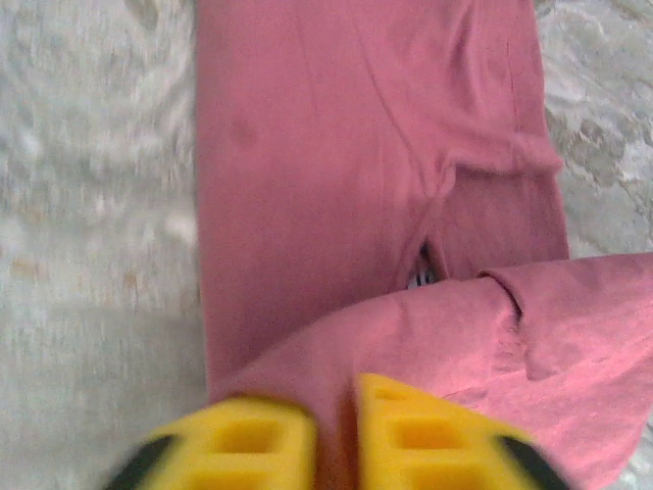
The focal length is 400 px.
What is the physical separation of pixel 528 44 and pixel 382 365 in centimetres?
24.0

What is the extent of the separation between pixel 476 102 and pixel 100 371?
21.9cm

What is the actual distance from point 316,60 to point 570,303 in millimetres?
149

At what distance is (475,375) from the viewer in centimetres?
12.6

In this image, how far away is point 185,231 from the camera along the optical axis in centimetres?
16.4

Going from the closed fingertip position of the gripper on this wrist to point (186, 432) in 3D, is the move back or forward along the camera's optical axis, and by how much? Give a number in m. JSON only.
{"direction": "back", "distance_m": 0.029}

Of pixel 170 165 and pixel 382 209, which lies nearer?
pixel 170 165

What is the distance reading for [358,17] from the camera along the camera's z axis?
198 mm

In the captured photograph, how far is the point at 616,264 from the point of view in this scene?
0.16 meters

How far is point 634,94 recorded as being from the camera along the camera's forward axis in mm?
303

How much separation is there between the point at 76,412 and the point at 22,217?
7.3 cm

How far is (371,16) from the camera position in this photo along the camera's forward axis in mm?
201

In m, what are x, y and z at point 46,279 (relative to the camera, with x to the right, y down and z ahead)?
(-0.103, 0.012, 0.143)

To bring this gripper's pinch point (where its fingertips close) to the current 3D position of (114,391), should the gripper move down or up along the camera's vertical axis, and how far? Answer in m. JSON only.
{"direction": "down", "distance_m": 0.020}

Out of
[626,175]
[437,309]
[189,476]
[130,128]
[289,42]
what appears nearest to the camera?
[189,476]

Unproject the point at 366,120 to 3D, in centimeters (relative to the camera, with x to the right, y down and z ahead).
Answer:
(1.7, -6.1, 19.5)

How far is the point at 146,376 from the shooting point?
0.504 ft

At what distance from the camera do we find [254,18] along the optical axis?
0.581 ft

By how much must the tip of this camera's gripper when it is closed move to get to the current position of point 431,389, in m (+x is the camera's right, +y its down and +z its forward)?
(0.027, 0.006, 0.022)

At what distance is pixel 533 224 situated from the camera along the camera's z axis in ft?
0.77

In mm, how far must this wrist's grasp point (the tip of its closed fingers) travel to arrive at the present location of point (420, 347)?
32

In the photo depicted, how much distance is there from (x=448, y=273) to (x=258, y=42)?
5.57 inches

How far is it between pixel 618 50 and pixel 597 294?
0.823ft

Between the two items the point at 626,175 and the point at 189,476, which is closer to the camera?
the point at 189,476

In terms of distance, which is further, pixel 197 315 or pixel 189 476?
pixel 197 315

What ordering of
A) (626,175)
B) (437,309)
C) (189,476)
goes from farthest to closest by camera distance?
(626,175) > (437,309) > (189,476)

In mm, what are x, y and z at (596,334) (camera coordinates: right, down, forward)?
(101, 34, 151)
